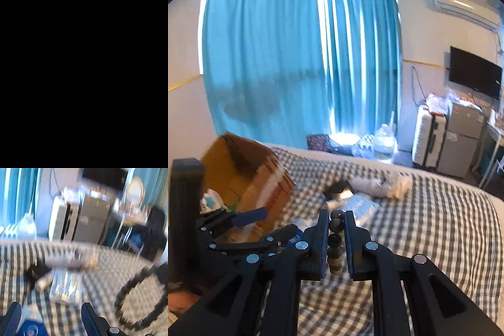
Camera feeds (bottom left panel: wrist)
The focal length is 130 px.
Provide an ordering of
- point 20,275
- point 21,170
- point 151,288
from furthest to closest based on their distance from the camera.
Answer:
1. point 21,170
2. point 151,288
3. point 20,275

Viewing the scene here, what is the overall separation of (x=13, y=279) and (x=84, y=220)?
1455 mm

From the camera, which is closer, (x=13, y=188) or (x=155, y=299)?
(x=155, y=299)

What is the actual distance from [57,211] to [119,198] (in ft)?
3.434

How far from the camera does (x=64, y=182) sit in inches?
65.44

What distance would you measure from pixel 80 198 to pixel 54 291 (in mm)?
1511

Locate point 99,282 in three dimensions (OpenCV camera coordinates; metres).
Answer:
(0.044, 0.082, 0.358)

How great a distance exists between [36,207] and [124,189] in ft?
4.476

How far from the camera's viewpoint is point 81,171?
1.631 metres

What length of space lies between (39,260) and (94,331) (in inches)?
11.71

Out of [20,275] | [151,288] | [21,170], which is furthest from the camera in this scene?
[21,170]

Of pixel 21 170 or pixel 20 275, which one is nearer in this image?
pixel 20 275

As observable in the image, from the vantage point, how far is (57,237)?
5.571 feet

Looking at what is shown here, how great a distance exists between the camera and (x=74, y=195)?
1604 millimetres

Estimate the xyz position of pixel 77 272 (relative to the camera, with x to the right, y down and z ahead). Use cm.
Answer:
(-1.9, 5.7, 37.1)

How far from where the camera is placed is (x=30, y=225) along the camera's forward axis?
4.483 feet

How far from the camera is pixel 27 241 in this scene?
0.429 m

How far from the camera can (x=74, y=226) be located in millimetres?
1672

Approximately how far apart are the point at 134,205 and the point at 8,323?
7.439 feet

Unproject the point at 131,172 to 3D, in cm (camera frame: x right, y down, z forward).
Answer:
(81.5, -125.0, 171.0)

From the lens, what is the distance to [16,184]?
4.791 feet

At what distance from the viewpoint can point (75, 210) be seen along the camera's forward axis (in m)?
1.558

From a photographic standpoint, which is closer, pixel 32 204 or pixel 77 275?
pixel 77 275
